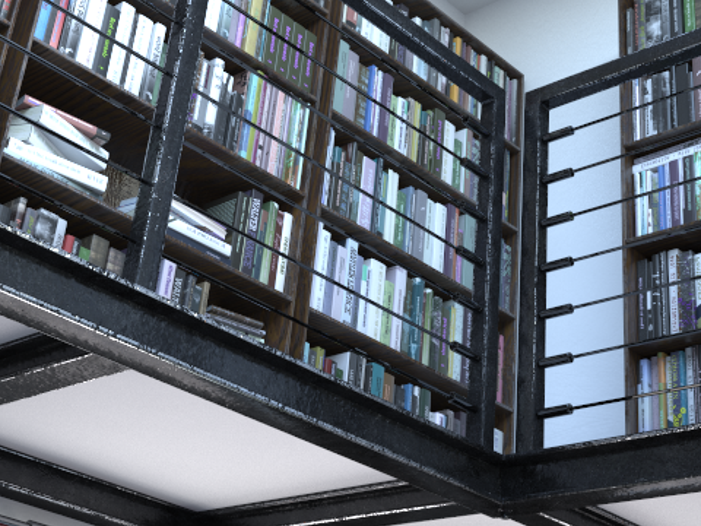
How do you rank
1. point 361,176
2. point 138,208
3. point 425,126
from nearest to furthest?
1. point 138,208
2. point 361,176
3. point 425,126

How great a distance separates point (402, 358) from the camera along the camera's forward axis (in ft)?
11.3

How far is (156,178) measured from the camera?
6.68 ft

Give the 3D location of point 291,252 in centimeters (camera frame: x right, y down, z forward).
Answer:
(-15, -3, 323)

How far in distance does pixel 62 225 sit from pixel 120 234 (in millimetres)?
786

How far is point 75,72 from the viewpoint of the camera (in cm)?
284

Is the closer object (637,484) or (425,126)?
(637,484)

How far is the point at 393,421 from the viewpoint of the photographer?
92.3 inches

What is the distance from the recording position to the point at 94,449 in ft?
8.80

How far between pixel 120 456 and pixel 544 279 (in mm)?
942

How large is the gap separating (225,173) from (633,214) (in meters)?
1.08

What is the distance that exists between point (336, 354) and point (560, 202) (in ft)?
3.09

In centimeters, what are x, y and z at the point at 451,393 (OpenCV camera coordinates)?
(19, 25, 250)

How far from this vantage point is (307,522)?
2.81m

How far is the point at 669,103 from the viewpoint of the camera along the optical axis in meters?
3.47

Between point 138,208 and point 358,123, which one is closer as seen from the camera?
point 138,208

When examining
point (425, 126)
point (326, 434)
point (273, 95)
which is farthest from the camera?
point (425, 126)

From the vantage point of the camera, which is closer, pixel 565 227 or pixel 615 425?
pixel 615 425

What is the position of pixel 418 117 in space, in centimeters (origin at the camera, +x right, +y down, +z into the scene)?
(20, -43, 377)

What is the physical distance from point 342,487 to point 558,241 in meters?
1.40

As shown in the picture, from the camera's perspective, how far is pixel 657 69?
8.78ft

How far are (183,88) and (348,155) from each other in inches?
56.0

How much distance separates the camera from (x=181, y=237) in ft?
9.75
